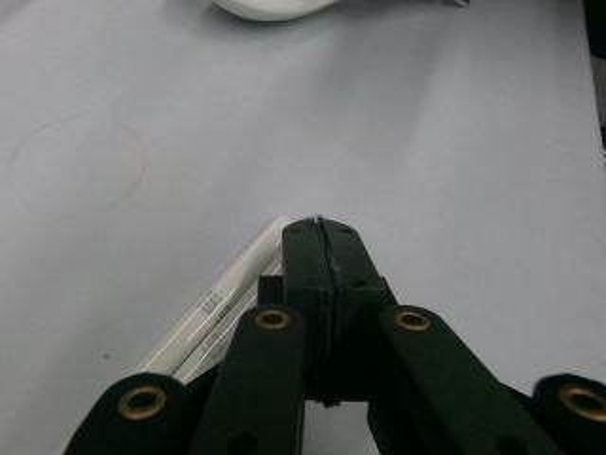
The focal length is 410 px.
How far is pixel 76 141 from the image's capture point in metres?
0.127

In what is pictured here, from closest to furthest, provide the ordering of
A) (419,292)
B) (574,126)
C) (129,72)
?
(419,292) < (129,72) < (574,126)

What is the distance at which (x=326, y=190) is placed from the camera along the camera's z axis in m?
0.131

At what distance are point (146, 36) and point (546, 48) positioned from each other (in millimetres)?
175

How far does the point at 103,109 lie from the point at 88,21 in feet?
0.164

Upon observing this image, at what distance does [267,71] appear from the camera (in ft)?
0.514

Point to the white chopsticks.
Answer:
[233,289]

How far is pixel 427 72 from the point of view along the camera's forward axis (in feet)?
0.557

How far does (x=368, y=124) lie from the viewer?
0.150 metres

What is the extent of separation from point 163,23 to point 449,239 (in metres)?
0.137

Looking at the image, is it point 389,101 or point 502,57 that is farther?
point 502,57

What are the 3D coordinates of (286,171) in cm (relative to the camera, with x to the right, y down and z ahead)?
(-0.5, -1.8, 13.3)

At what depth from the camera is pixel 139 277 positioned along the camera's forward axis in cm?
10.7

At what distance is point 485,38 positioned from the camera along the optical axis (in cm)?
18.9

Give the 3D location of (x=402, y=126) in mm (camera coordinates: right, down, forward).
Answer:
(36, -37, 152)

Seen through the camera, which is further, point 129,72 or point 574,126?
point 574,126

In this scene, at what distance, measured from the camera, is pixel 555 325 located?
0.119 m
